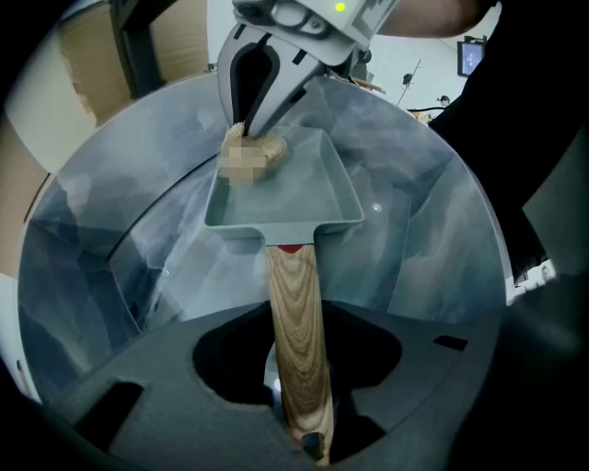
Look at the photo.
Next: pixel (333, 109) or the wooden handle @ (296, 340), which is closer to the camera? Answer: wooden handle @ (296, 340)
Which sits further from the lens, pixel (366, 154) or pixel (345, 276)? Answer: pixel (366, 154)
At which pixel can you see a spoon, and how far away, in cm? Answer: Not in this picture
